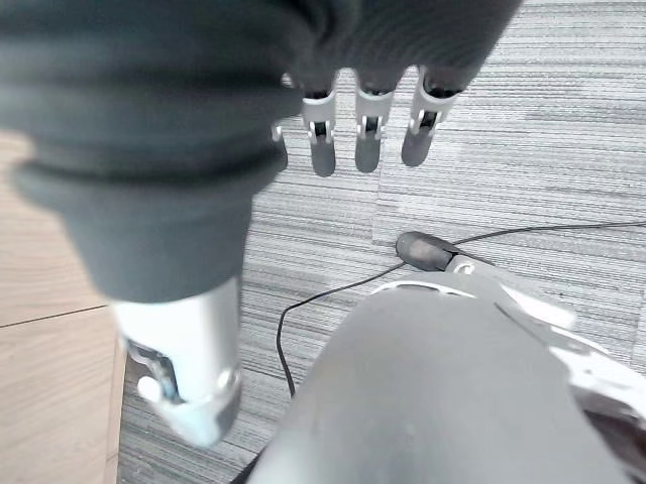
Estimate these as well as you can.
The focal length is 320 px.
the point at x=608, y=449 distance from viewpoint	4 inches
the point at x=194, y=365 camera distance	3 inches
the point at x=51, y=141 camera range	2 inches
